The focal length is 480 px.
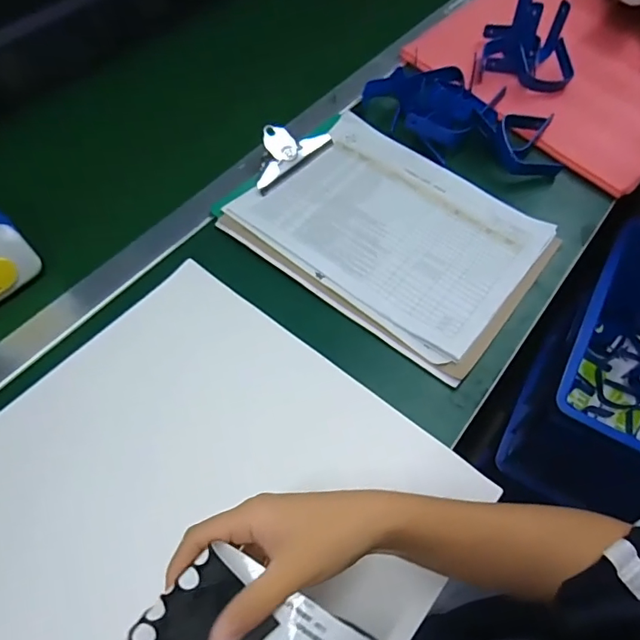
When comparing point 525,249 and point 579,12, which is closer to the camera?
point 525,249

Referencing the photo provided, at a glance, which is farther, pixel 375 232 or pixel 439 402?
pixel 375 232

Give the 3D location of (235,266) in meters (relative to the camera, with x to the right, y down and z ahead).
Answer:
(-0.082, -0.052, 0.503)

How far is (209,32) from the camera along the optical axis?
3.581ft

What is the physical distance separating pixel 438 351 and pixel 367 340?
68 mm

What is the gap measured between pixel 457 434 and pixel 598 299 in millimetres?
435

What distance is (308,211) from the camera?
54.2cm

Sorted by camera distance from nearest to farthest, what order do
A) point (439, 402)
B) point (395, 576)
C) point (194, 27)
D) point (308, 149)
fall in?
point (395, 576), point (439, 402), point (308, 149), point (194, 27)

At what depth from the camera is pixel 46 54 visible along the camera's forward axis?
107.6 cm

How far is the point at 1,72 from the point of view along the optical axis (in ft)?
3.533

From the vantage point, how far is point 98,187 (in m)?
1.186

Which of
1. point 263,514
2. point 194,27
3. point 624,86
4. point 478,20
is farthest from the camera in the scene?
point 194,27

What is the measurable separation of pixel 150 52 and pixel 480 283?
96.2cm

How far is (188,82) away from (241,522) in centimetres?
109.8

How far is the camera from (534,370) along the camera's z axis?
0.909 meters

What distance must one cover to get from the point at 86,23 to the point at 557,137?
95.8cm

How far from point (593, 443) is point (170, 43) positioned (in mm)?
1126

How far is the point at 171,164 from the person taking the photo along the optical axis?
3.940 ft

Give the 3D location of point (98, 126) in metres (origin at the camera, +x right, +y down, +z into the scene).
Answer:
(-0.474, -0.415, 1.146)

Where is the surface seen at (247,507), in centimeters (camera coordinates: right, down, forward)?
(-4.2, 11.2, 28.0)

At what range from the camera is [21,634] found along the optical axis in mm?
399

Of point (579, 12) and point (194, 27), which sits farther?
point (194, 27)

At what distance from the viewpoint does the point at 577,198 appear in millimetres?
575
